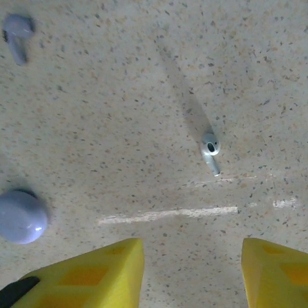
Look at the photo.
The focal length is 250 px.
* **the loose white earbud at 209,151/the lavender earbud at 15,32 closer to jaws:** The loose white earbud.
